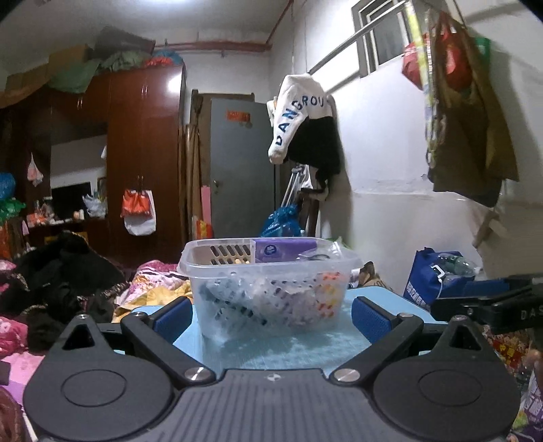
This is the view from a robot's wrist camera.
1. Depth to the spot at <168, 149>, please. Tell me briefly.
Around 2.21 meters.
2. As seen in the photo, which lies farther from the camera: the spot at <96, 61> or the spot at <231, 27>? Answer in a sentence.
It's the spot at <231, 27>.
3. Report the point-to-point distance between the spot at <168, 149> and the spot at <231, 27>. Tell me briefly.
Looks like 1.85 meters.
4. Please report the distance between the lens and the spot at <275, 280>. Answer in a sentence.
The spot at <275, 280> sits about 0.36 meters away.
